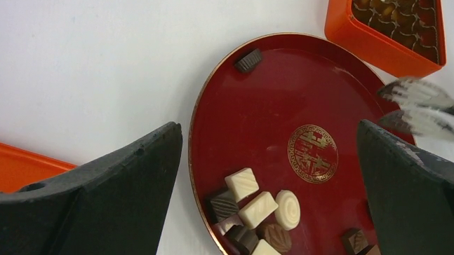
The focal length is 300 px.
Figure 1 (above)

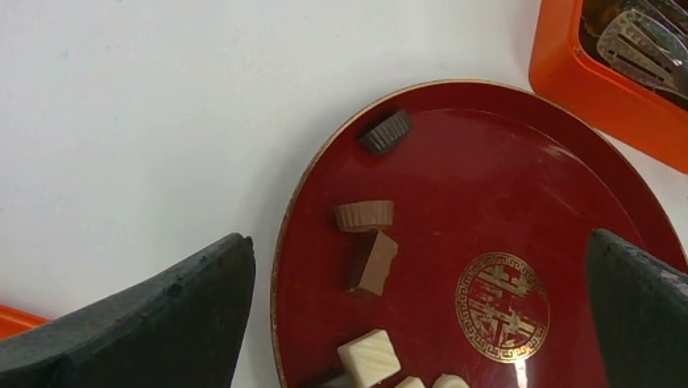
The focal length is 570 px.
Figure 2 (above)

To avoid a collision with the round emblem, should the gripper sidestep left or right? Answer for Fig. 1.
Left

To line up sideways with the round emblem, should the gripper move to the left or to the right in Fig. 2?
Right

